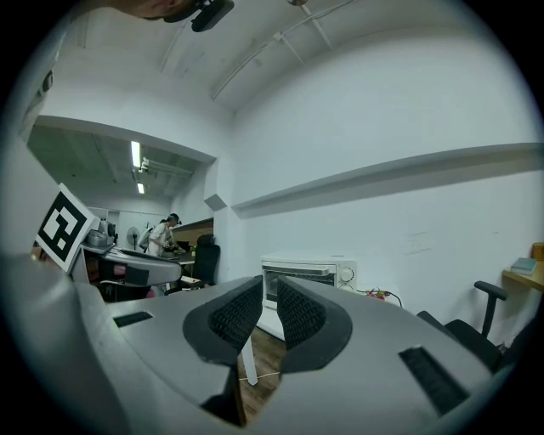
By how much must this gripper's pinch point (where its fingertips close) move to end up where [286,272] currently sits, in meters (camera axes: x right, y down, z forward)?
(0.069, 0.189, 0.418)

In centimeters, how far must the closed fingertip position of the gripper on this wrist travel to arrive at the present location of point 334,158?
88.0

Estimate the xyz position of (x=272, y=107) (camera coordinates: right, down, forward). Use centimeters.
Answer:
(-0.1, -122.1, 119.0)

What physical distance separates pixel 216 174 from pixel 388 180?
1.661m

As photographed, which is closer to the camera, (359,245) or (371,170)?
(371,170)

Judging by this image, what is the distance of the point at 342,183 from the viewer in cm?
85.1

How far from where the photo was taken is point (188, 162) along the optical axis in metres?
2.853

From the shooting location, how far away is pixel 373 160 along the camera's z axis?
1.957 ft

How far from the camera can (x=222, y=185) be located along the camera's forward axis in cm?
144.7

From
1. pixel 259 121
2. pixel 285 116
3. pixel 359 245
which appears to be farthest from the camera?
pixel 259 121

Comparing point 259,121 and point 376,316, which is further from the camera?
point 259,121

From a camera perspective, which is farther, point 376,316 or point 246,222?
point 246,222

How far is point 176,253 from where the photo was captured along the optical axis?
2.238m

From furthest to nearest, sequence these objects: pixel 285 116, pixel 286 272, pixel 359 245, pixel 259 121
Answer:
pixel 259 121, pixel 285 116, pixel 359 245, pixel 286 272

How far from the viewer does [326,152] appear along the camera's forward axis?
789 millimetres

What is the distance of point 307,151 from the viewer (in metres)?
0.889

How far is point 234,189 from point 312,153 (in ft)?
3.168

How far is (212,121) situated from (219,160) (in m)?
0.655

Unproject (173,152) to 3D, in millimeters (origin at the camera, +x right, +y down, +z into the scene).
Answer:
(-1204, -777, 1246)

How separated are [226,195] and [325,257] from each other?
131.9 centimetres

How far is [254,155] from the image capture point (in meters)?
1.279

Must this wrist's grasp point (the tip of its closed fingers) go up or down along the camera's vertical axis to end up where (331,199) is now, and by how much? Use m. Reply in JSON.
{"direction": "up", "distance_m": 0.178}

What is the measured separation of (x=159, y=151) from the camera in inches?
91.82

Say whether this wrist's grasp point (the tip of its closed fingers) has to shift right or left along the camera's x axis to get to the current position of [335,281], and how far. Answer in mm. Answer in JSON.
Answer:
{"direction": "right", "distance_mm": 239}

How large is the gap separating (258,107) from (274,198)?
1241 millimetres

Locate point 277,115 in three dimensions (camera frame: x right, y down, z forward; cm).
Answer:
(5.1, -103.1, 112.5)

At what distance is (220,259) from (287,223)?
0.967 meters
